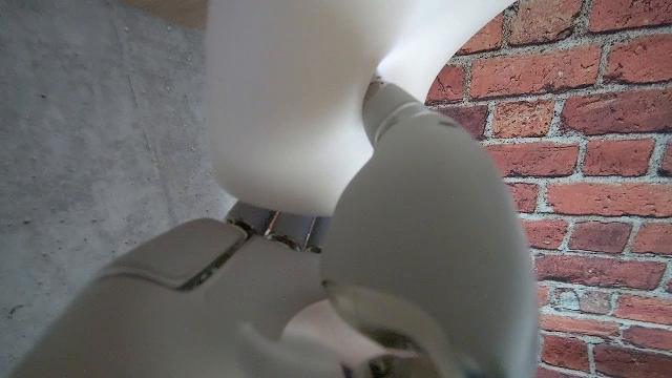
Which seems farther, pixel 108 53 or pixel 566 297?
pixel 566 297

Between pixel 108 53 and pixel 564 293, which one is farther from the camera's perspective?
pixel 564 293

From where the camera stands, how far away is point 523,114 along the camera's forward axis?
0.411 m

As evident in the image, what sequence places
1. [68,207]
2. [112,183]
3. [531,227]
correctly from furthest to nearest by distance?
1. [531,227]
2. [112,183]
3. [68,207]

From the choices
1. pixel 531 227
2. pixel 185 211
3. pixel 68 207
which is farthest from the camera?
pixel 185 211

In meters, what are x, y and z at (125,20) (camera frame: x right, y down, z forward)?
(-0.388, -0.295, 0.422)

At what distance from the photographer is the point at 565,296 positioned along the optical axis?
19.02 inches

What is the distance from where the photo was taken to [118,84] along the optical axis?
412mm

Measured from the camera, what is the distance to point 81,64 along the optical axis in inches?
14.47

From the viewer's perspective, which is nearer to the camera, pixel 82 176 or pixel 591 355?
pixel 82 176

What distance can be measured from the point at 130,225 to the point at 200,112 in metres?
0.277

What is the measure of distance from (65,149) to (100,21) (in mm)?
206

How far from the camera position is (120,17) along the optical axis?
0.413 meters

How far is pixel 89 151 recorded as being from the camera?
0.378 meters

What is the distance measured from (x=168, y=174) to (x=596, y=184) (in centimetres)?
82.1

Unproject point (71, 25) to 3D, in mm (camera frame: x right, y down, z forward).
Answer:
(-408, -241, 356)

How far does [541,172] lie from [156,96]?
756mm

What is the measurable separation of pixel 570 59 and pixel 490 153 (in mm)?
166

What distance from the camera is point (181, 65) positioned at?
0.521 meters

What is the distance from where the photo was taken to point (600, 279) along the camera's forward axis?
1.491 feet

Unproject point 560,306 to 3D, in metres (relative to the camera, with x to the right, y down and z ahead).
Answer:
(0.463, 0.212, 0.493)

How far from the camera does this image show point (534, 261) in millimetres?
478

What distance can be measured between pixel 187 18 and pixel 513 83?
641 millimetres
